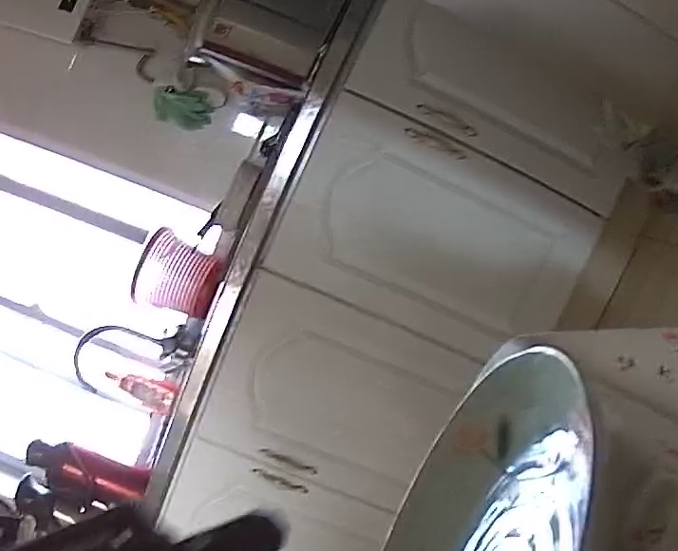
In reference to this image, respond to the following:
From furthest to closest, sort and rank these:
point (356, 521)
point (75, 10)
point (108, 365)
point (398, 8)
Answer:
1. point (108, 365)
2. point (75, 10)
3. point (356, 521)
4. point (398, 8)

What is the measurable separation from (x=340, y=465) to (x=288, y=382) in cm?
20.6

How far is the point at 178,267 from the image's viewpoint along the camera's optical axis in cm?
181.9

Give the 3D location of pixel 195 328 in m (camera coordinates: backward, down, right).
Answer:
(-1.828, 0.131, -0.374)

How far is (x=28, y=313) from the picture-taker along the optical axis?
197.9 centimetres

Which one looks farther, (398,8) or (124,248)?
(124,248)

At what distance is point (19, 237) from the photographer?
77.53 inches

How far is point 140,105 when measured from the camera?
1758 mm

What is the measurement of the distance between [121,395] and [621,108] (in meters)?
1.553

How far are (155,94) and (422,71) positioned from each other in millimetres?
760

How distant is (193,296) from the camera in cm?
182.7

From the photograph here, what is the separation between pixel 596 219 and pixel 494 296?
26.3cm

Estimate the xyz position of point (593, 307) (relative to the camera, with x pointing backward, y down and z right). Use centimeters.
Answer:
(-138.2, 5.1, 51.5)

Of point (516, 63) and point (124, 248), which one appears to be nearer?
point (516, 63)

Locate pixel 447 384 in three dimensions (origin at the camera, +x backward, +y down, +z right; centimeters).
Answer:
(-139.6, 21.5, 21.7)

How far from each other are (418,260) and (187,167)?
2.391 ft

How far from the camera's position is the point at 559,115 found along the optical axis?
1.320 metres

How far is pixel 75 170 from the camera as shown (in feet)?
6.372

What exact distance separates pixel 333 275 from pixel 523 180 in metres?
0.409

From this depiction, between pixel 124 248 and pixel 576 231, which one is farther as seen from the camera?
pixel 124 248

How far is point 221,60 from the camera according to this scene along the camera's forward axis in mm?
1440

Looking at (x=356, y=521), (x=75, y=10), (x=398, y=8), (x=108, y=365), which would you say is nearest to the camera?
(x=398, y=8)

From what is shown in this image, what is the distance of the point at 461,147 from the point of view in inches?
52.34
